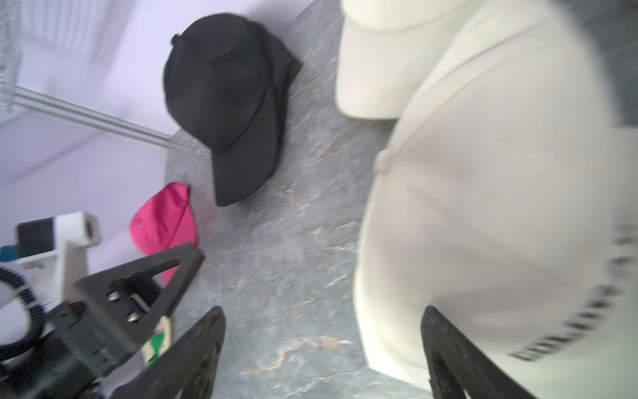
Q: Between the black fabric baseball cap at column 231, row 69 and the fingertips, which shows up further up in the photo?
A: The black fabric baseball cap at column 231, row 69
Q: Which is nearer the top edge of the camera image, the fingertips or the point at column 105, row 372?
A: The fingertips
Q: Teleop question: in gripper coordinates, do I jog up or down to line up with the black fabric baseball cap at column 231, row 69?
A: Up
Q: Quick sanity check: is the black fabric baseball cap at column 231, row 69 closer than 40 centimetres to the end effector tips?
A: Yes
